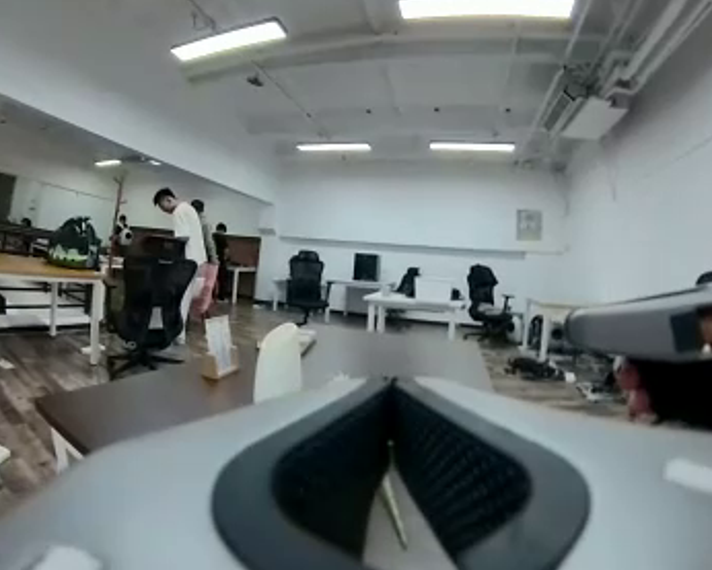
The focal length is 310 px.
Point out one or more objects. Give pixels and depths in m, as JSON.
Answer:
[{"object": "vase", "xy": [276, 361], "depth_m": 0.451}]

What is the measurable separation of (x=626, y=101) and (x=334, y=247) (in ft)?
15.958

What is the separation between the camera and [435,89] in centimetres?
336.7

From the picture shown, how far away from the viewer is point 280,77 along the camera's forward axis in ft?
11.510

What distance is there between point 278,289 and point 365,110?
11.232ft

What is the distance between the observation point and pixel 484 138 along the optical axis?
13.110 ft

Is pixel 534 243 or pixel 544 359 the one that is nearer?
pixel 544 359

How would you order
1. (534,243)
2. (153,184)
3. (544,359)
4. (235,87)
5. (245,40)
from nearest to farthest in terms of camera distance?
1. (245,40)
2. (544,359)
3. (235,87)
4. (534,243)
5. (153,184)

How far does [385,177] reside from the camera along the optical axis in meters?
5.282

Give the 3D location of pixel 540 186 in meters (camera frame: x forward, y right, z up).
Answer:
(4.582, 3.164, 1.610)

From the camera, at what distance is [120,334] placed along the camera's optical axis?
1.923 meters

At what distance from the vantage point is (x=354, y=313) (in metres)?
5.516

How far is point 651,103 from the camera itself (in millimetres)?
1924

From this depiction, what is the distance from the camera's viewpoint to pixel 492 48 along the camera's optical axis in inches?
90.08

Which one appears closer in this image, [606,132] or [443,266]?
[606,132]

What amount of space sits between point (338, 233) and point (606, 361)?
4532 millimetres

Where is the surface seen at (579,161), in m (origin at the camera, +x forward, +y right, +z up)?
(3.795, 3.431, 1.782)

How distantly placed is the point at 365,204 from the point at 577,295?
3.809 m
